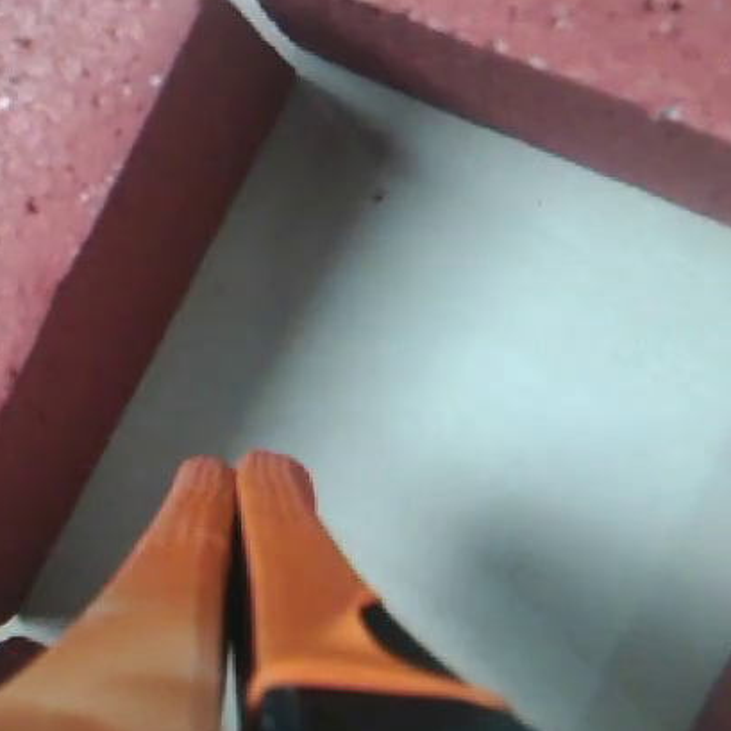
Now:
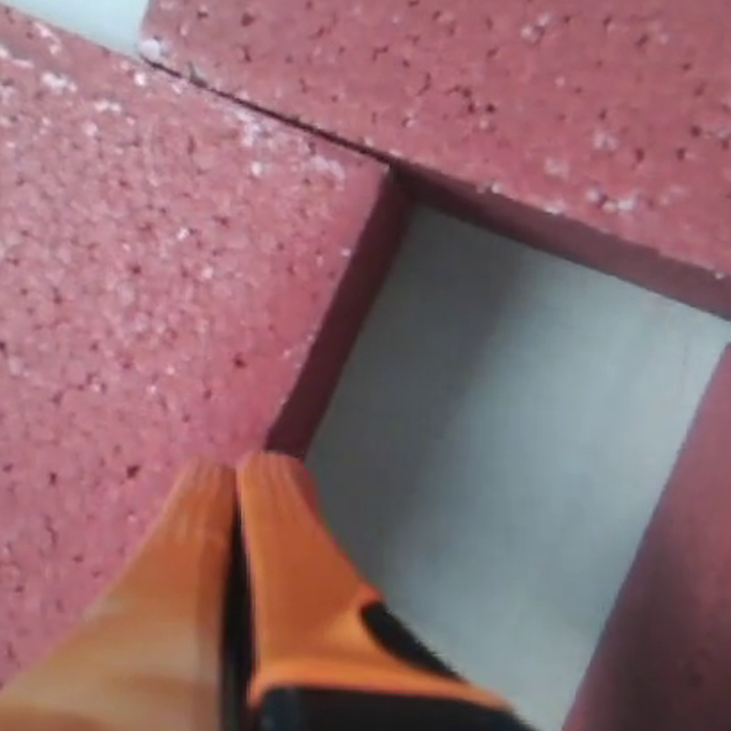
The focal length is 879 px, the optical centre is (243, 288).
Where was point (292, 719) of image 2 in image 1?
on the gripper
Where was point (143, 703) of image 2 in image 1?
on the gripper
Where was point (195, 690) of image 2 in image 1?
on the gripper
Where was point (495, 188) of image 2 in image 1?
[678, 112]
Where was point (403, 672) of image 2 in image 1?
on the gripper
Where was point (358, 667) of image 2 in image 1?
on the gripper
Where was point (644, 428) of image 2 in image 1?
out of view
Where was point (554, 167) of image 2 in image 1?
out of view
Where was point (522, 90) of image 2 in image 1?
out of view
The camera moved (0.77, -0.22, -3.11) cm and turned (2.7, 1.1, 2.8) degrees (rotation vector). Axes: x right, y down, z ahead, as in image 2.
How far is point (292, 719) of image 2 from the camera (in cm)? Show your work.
Match in image 1: it moves with the camera, so can't triangulate
Depth by eye ≈ 6.3 cm
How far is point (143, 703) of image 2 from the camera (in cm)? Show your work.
Match in image 1: it moves with the camera, so can't triangulate
Depth by eye ≈ 6.4 cm
